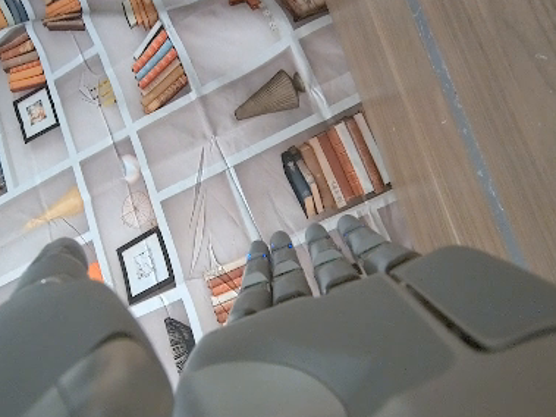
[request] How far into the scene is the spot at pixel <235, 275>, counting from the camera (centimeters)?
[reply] 56.9
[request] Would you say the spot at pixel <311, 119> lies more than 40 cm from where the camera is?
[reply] yep
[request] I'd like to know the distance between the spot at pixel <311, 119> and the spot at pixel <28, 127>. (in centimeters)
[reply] 62.2
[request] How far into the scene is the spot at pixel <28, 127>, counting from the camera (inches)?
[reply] 26.9
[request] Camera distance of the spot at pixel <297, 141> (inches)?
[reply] 23.7
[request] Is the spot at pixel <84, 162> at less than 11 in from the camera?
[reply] nope
